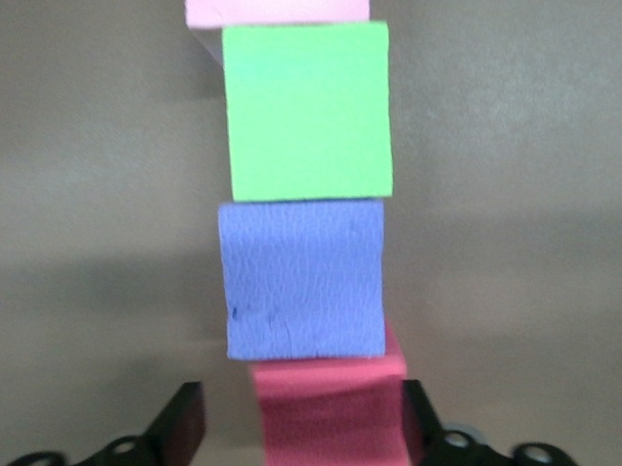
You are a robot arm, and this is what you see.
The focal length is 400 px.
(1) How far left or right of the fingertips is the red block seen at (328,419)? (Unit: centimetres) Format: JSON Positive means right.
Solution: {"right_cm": 1.0}
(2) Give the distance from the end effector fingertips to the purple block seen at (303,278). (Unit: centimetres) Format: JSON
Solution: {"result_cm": 5.4}
